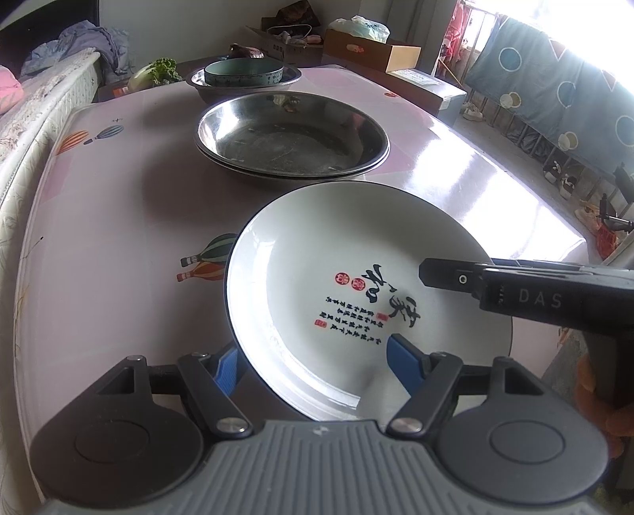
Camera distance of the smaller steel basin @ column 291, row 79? 341 mm
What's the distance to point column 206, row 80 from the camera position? 325 mm
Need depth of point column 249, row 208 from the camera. 238 mm
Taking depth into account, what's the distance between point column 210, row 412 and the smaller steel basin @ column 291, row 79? 405 mm
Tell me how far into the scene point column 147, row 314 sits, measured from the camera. 168 mm
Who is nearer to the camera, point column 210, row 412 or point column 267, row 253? Point column 210, row 412
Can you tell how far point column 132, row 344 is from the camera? 154 mm
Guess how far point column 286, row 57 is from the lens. 1378 mm
